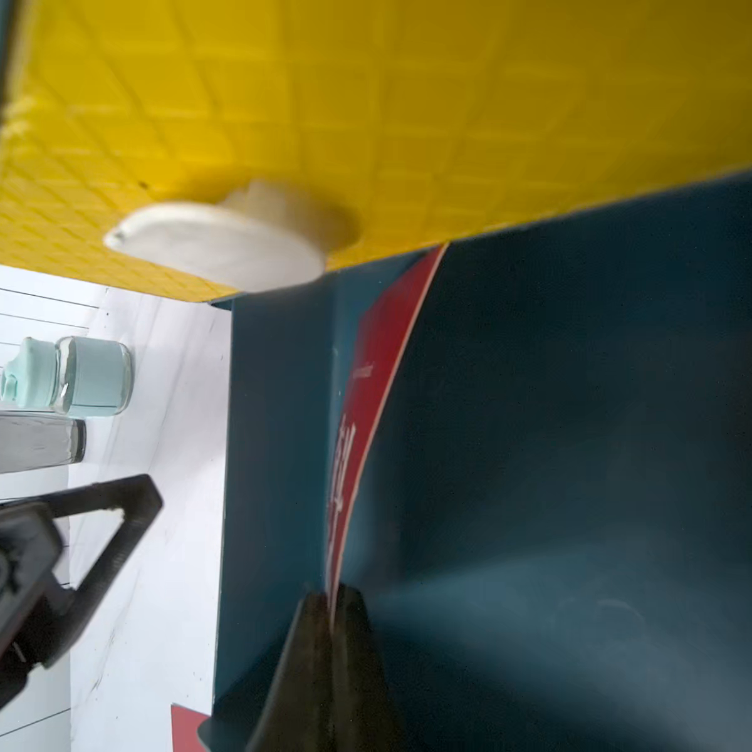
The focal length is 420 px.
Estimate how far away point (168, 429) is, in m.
0.39
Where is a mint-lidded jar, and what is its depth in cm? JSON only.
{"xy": [71, 377], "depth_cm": 43.2}
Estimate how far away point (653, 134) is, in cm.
4.9
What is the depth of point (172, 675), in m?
0.34
